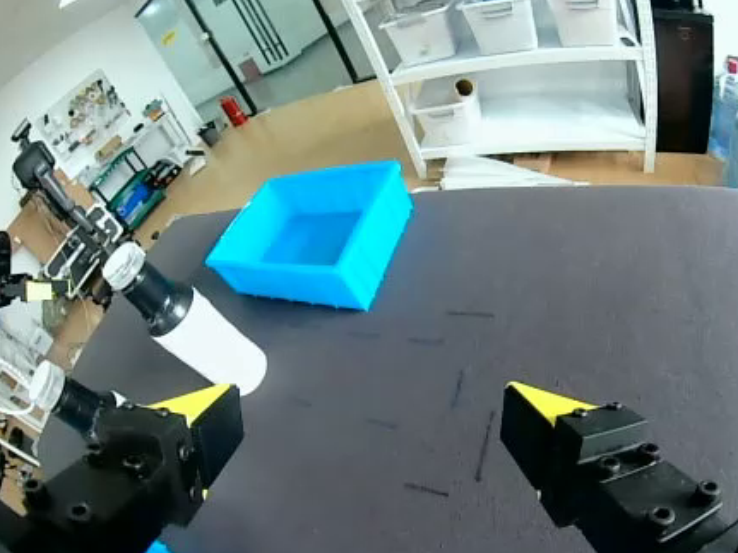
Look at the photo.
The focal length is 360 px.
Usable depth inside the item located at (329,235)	3 in
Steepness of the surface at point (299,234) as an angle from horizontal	2 degrees
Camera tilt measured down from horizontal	43 degrees
